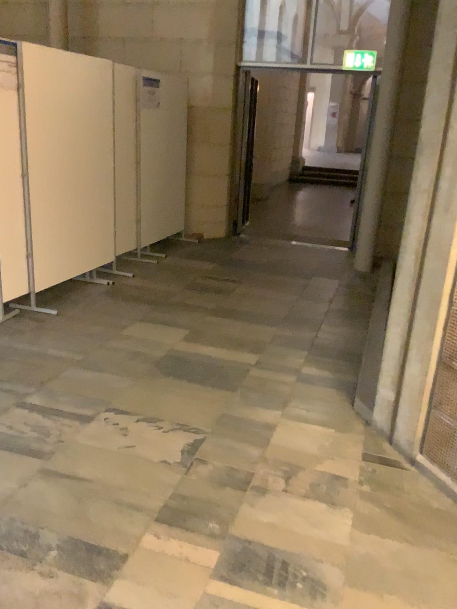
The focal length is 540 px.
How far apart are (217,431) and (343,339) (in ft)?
5.30

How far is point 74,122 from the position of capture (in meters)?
4.34

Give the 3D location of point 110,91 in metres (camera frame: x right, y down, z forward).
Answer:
(-1.06, -1.91, 4.81)

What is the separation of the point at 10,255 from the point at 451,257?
303 centimetres

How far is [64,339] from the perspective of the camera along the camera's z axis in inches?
148

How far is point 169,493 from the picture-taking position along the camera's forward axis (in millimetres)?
2315

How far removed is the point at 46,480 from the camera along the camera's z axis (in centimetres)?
233

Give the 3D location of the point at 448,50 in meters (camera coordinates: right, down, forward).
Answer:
(0.91, -1.05, 2.21)

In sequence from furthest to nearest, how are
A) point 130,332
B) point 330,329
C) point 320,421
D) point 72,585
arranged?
point 330,329, point 130,332, point 320,421, point 72,585

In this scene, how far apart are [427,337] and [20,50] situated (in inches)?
127

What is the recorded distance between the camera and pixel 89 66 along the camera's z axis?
14.5 ft

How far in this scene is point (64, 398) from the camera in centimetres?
300

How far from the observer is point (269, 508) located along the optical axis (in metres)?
2.26

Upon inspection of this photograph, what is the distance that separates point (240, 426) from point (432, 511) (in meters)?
1.00

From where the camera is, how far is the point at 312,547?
207 cm

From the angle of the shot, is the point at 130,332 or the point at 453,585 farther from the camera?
the point at 130,332

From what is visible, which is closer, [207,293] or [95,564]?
[95,564]

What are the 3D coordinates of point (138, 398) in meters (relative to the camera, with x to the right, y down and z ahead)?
(-0.51, 0.53, 3.05)

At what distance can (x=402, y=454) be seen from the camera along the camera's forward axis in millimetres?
2648

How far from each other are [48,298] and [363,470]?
3.04m

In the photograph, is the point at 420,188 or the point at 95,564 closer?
the point at 95,564

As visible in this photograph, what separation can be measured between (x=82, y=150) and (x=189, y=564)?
3.58 m

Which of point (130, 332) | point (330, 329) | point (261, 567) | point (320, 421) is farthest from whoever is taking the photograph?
point (330, 329)
